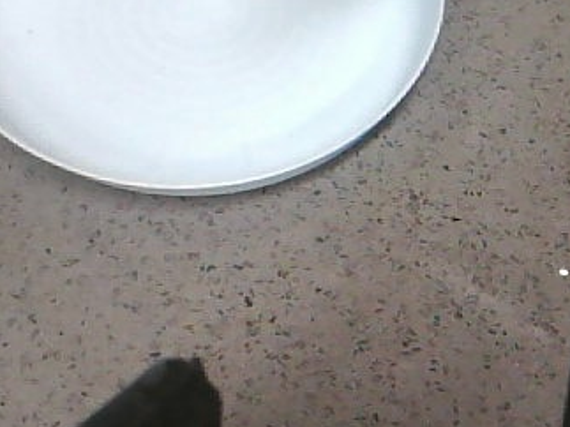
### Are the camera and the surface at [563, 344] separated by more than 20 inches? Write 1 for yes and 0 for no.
0

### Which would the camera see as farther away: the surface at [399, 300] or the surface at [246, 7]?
That would be the surface at [246, 7].

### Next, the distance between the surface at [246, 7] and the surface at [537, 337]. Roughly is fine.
They're about 7 inches apart.

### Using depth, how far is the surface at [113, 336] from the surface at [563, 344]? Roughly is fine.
That's roughly 6 inches.

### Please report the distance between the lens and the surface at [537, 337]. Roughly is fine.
I'd say 11 inches.

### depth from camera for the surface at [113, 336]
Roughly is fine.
Depth: 11 inches.

